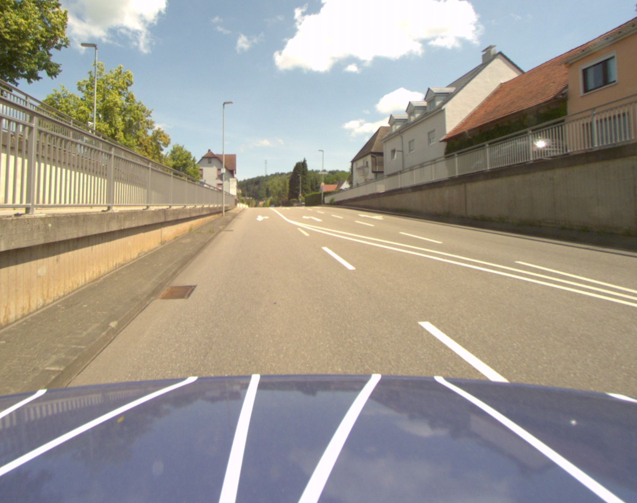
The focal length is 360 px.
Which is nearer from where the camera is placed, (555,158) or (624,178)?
(624,178)

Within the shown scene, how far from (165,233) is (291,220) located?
12.7 metres

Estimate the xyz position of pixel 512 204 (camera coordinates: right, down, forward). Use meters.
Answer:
(7.29, -1.96, 15.24)

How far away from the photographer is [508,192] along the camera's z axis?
1540cm

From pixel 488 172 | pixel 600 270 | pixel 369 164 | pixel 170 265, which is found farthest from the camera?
pixel 369 164

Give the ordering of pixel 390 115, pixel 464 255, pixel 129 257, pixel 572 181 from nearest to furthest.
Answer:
pixel 129 257 → pixel 464 255 → pixel 572 181 → pixel 390 115

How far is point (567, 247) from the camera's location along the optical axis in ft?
36.8

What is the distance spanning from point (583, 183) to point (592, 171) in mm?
425

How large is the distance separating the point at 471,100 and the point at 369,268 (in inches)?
1172

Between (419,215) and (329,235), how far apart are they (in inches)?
397

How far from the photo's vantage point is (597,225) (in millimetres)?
11947

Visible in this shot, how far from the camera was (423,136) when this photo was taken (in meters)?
35.7

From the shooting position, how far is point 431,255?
9.92 meters

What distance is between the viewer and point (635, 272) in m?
8.05

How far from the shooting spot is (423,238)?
1328cm

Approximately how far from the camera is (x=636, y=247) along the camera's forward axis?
1029cm

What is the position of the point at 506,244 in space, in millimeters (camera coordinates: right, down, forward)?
(5439, -335, 11895)

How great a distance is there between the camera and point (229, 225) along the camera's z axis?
64.2ft

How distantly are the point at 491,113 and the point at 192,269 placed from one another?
27.4 m

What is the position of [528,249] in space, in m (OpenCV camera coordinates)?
(5.55, -0.18, 11.00)

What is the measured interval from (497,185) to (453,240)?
4943 mm

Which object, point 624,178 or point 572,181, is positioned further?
point 572,181

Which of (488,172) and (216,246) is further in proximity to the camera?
(488,172)
